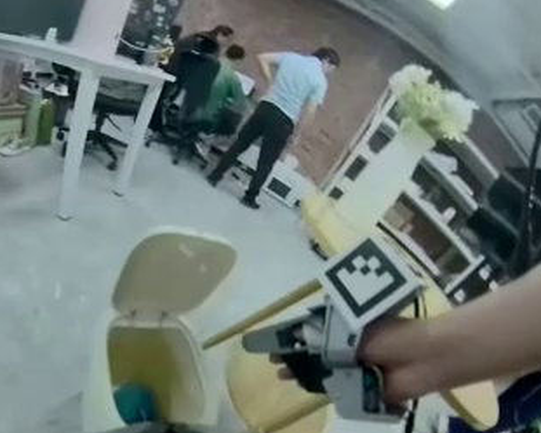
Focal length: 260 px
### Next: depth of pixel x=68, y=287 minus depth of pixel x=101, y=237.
-0.34 m

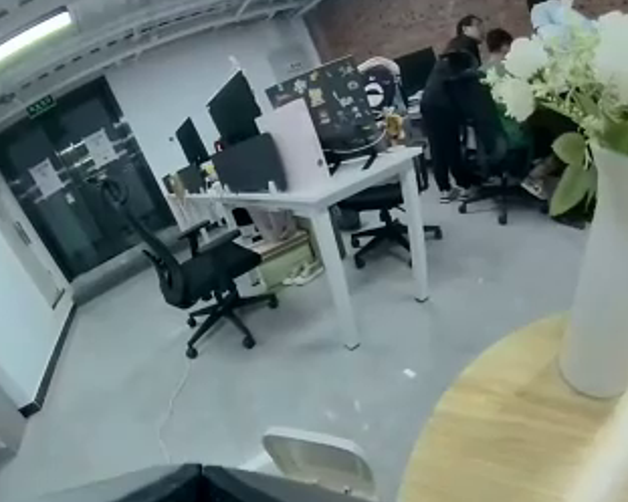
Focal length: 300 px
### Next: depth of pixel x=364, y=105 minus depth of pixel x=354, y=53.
-2.99 m

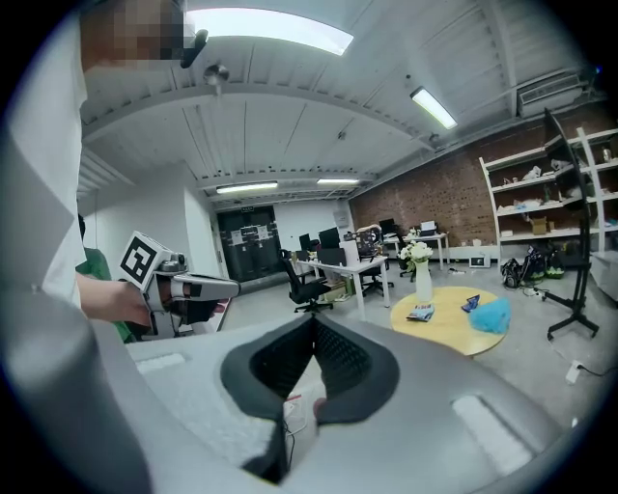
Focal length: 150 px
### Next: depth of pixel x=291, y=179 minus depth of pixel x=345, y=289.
0.54 m

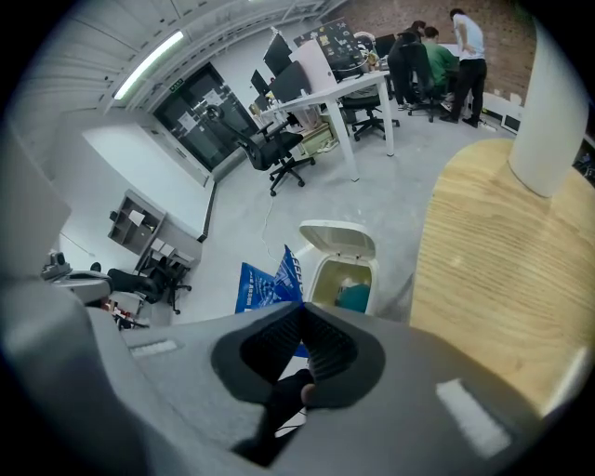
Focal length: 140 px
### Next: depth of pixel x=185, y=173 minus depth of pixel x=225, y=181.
-0.82 m

